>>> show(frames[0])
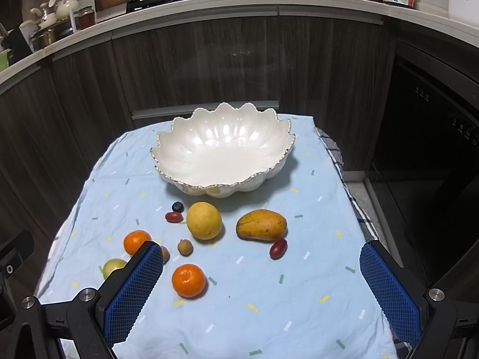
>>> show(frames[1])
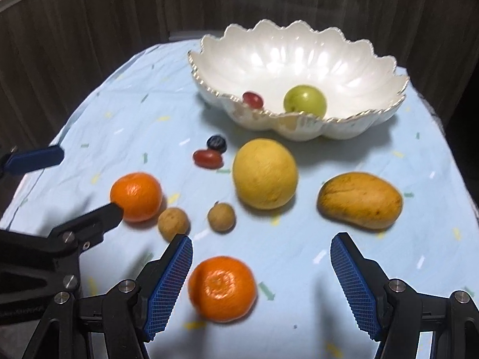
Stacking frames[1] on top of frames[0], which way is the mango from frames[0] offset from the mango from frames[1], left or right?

left

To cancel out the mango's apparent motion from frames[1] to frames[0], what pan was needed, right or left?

left

